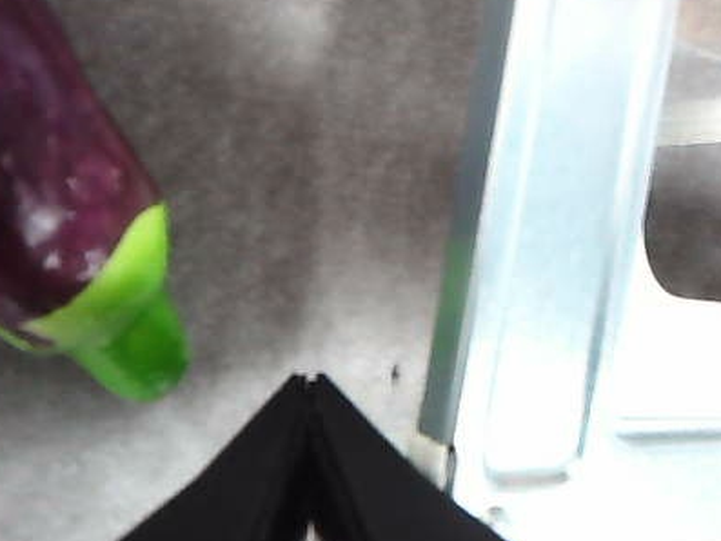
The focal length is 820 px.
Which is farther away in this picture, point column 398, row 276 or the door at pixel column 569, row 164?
point column 398, row 276
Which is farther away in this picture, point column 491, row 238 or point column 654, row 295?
point column 654, row 295
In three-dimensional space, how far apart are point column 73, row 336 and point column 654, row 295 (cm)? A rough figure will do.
8 centimetres
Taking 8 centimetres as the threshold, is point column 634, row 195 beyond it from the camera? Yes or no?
yes
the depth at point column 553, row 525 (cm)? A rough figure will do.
11 centimetres
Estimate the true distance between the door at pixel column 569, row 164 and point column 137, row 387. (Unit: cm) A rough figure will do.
6 centimetres
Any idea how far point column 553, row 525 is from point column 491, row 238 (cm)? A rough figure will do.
4 centimetres
